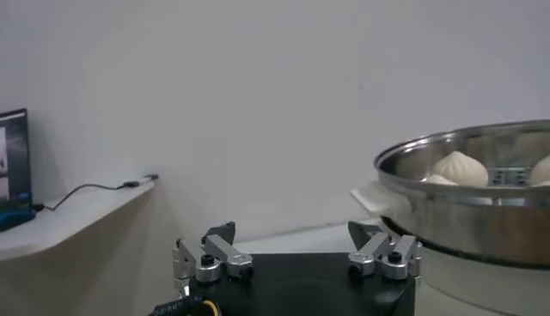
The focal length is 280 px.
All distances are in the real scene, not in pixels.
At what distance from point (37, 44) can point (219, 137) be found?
0.499 metres

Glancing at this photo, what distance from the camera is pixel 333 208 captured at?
2.363 ft

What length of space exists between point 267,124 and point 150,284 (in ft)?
1.819

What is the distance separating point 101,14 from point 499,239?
33.26 inches

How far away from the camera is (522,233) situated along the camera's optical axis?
23.1 centimetres

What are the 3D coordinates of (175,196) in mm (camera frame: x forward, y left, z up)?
(736, 266, -93)

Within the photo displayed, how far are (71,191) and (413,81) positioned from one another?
34.85 inches

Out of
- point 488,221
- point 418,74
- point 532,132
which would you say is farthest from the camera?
point 418,74

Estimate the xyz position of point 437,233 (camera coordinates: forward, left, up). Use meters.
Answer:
(0.283, -0.162, -0.073)

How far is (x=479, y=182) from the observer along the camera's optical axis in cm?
39.5

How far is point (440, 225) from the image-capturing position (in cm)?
27.8

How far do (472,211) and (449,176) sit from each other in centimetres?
17.5

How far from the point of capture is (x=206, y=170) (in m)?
0.719

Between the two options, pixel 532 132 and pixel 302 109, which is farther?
pixel 302 109

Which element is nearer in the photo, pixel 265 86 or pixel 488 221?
pixel 488 221

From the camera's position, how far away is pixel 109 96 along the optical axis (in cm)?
69.7

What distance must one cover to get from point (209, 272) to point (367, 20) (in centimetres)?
64.2

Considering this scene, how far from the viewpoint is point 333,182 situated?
27.82 inches

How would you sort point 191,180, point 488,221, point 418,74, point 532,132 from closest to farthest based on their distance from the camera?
point 488,221 < point 532,132 < point 418,74 < point 191,180

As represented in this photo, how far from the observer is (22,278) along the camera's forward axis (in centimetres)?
79.7

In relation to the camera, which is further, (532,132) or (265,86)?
(265,86)

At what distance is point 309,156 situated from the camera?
0.696m

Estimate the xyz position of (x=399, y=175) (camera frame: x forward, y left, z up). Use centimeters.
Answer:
(44.1, -19.0, -2.3)
